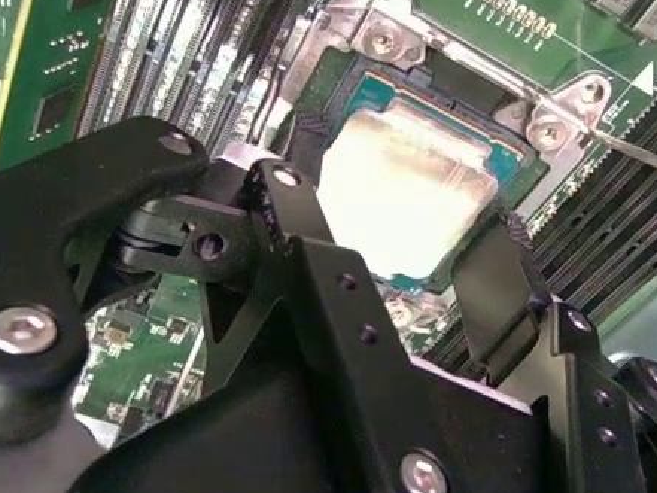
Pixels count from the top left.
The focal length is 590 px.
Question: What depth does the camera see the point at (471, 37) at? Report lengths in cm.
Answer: Roughly 13.1cm.

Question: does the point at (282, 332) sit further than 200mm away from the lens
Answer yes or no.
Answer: No.

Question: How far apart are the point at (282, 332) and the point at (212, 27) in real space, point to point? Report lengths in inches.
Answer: Roughly 3.0in.

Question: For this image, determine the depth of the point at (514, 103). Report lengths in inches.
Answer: Roughly 5.4in.

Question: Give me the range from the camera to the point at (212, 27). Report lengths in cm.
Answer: Roughly 13.2cm.

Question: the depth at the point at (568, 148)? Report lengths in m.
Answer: Roughly 0.144m.

